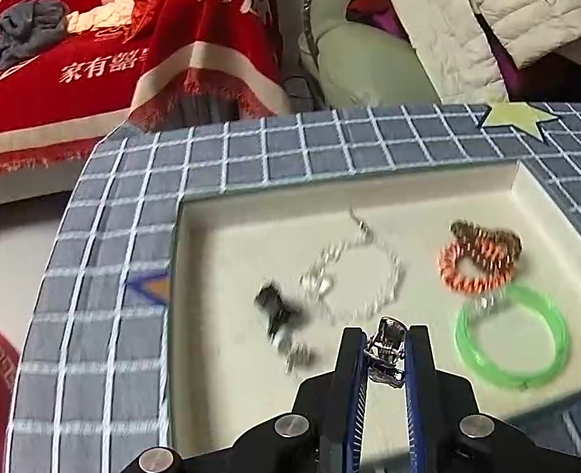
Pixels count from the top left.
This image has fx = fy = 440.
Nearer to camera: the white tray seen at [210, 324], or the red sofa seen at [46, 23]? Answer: The white tray
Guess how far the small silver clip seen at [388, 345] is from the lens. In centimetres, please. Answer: 12.6 centimetres
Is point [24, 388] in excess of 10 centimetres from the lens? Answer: Yes
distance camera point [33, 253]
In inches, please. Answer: 45.4 inches
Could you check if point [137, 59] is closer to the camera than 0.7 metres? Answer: No
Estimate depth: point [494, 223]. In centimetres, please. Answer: 33.7 centimetres
